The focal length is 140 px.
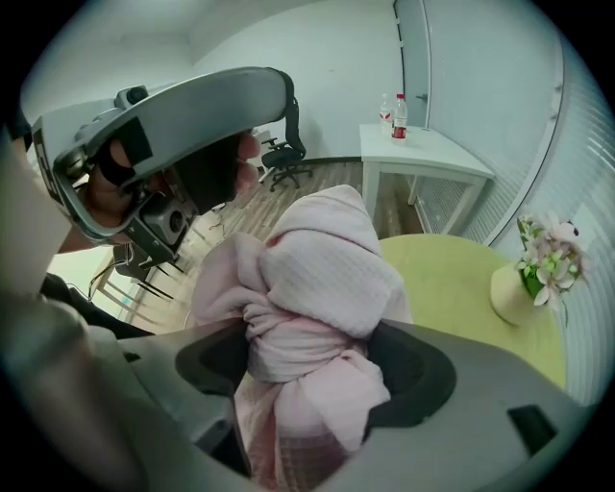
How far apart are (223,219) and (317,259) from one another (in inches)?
88.22

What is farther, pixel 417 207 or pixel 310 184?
pixel 310 184

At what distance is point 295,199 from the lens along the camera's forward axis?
1792 millimetres

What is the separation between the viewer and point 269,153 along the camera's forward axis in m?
1.775

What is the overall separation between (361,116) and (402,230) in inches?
67.60

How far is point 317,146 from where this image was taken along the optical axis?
6.876ft

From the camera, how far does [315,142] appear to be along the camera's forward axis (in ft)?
6.731

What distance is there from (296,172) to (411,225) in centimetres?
175.6

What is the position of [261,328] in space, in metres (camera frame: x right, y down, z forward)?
(-0.024, 0.042, 0.067)

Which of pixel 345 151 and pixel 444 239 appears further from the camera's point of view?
pixel 345 151

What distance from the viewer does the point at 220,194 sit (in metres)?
0.099

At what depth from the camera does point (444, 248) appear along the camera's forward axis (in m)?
0.244

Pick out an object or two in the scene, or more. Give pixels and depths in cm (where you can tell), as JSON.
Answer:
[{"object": "white side table", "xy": [423, 145], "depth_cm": 49.9}, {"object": "thick knot", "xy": [307, 308]}]

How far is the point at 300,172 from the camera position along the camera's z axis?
6.944 ft

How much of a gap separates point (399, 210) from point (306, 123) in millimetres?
1878

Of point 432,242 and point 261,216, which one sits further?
point 261,216

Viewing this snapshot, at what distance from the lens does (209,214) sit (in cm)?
212.2

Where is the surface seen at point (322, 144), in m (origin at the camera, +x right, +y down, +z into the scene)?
(0.210, -1.652, 2.050)
